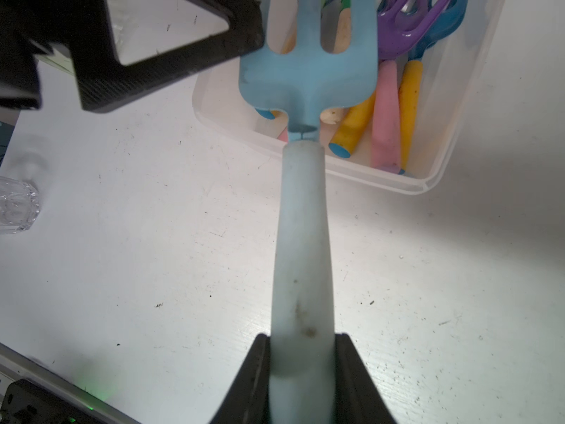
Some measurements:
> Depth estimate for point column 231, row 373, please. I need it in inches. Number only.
10.1
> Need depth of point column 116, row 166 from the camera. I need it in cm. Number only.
31.8
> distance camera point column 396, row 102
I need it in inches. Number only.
8.4
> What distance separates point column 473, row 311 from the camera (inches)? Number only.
8.3
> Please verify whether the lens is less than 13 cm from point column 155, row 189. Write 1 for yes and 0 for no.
0
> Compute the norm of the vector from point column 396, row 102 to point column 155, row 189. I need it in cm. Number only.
28.4
